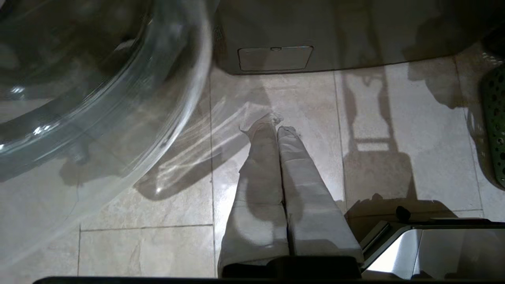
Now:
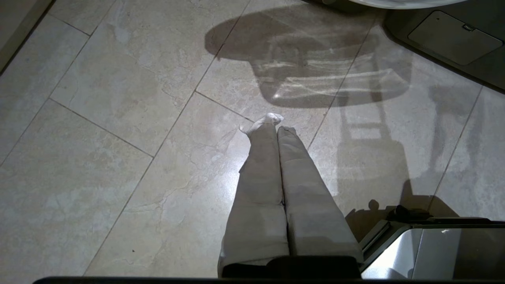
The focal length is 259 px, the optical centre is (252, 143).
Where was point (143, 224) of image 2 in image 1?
out of view
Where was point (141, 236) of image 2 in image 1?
out of view
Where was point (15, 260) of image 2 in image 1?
out of view
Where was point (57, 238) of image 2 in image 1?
out of view
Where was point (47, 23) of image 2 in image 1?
out of view
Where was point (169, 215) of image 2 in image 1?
out of view
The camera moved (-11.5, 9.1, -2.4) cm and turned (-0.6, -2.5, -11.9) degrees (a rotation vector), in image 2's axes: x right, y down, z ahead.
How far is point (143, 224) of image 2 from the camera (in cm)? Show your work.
Match in image 1: out of view, so can't triangulate
Estimated depth: about 59.8 cm
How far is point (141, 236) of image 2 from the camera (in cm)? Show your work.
Match in image 1: out of view, so can't triangulate
Estimated depth: about 59.3 cm
